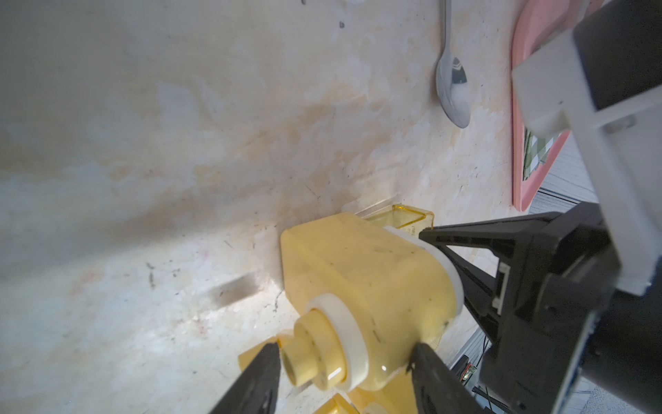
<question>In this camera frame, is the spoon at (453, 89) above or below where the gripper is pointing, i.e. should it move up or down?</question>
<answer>Go up.</answer>
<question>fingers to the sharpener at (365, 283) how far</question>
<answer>About 2.8 centimetres from the sharpener at (365, 283).</answer>
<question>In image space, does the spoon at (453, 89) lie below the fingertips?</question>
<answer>No.</answer>
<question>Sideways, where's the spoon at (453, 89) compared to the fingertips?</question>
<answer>9.2 centimetres to the right, roughly.</answer>
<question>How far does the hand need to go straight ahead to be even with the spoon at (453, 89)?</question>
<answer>13.8 centimetres or so.</answer>
